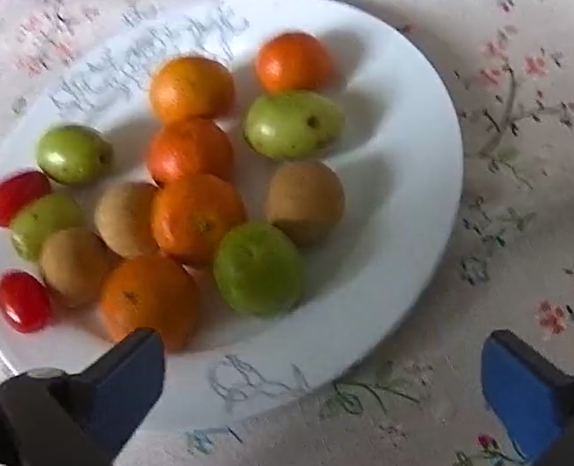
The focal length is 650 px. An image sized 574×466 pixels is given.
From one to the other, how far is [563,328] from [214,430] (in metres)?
0.119

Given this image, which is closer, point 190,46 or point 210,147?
point 210,147

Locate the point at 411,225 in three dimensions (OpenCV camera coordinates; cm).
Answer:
(4.2, -0.2, 21.7)

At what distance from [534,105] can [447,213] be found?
2.74 inches

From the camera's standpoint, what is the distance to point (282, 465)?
19.8 centimetres

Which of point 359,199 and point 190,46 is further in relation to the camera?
point 190,46

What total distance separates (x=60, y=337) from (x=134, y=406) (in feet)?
0.398

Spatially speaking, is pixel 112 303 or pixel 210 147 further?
pixel 210 147

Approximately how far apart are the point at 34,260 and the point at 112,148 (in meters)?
0.057

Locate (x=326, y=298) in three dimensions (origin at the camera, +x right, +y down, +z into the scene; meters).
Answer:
(0.013, 0.021, 0.214)

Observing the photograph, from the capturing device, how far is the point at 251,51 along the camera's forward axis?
0.287 metres

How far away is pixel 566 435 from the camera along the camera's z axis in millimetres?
79

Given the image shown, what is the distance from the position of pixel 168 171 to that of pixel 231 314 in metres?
0.059

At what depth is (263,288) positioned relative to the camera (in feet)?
0.665

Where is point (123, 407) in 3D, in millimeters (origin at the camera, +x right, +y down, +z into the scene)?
(-31, 33, 118)

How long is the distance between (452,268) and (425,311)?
1.8cm

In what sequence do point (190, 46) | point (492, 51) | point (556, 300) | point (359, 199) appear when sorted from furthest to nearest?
point (190, 46), point (492, 51), point (359, 199), point (556, 300)

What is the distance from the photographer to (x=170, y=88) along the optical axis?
254 millimetres

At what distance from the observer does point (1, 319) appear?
0.776 feet

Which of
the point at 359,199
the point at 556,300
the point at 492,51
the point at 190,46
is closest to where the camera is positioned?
the point at 556,300

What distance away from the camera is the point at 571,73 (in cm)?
24.5

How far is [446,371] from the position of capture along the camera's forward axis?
7.86 inches

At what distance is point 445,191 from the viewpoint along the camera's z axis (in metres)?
0.219
